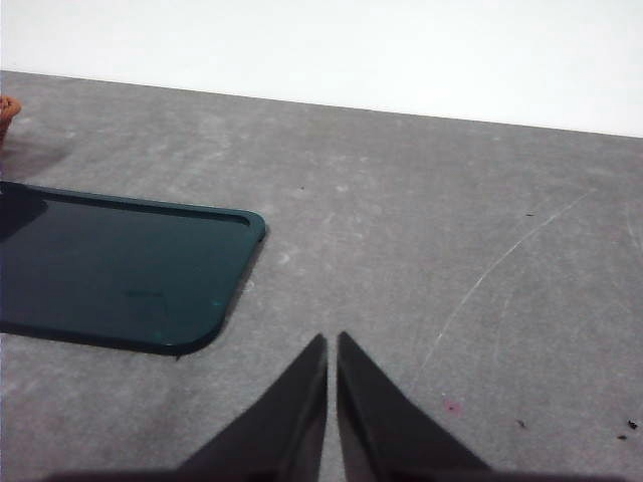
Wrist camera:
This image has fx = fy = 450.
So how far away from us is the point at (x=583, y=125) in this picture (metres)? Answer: About 0.662 m from the camera.
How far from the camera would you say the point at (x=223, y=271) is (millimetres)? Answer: That's 330 mm.
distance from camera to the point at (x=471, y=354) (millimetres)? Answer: The point at (x=471, y=354) sits about 281 mm away.
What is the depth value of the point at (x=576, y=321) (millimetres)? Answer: Close to 314 mm.
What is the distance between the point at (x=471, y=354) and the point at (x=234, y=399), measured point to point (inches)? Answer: Somewhere around 5.7 in.
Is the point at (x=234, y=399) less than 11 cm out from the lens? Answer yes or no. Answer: No.
